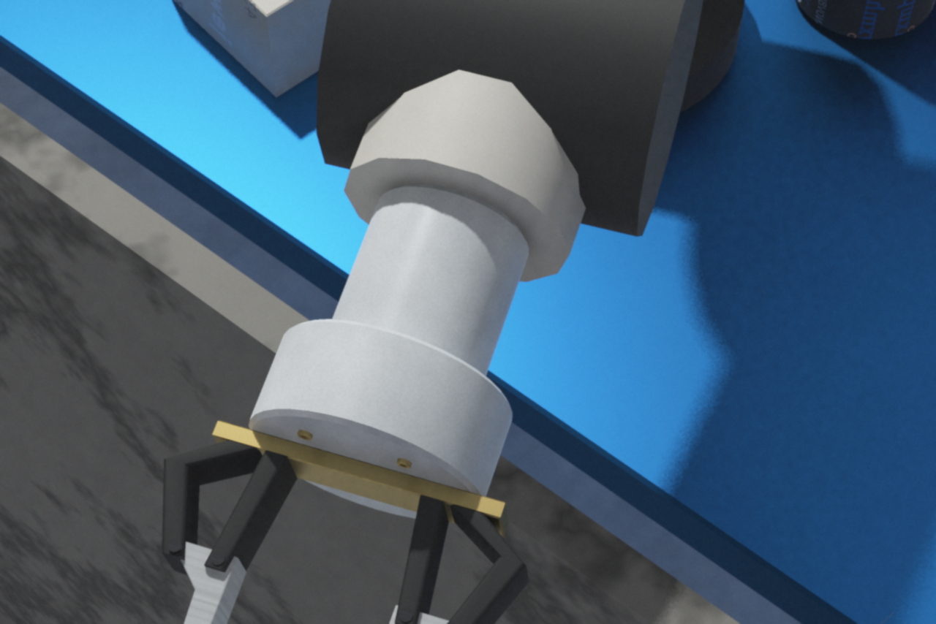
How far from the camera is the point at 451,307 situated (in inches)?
25.14

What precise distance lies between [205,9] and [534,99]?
39.5cm

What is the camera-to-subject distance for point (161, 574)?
110.8 centimetres

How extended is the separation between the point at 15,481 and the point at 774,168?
1.680 feet

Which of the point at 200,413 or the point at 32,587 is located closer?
the point at 200,413

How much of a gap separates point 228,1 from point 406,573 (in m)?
0.443

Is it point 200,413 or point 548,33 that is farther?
point 200,413

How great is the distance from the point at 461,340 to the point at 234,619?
1.572ft

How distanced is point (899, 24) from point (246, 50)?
0.337 metres

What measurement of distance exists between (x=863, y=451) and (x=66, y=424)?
0.419m

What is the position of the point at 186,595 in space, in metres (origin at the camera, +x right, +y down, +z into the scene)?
(-0.159, 0.161, 1.103)

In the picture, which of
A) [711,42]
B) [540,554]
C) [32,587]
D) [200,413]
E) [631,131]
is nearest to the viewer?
[631,131]

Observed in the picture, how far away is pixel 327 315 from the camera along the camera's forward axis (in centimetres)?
171.8

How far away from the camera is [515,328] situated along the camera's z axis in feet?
3.017

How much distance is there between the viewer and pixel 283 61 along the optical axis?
980mm

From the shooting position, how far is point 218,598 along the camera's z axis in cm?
61.9

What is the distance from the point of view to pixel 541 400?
2.945 ft

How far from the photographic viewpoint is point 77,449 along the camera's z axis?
1048 millimetres

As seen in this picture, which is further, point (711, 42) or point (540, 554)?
point (711, 42)

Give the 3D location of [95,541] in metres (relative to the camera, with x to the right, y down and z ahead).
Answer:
(-0.222, 0.137, 1.158)

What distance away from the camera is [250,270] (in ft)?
5.723

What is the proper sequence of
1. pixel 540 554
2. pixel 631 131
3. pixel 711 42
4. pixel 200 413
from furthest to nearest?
1. pixel 711 42
2. pixel 200 413
3. pixel 540 554
4. pixel 631 131

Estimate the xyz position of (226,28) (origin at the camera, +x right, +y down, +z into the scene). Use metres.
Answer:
(-0.124, -0.145, 0.997)
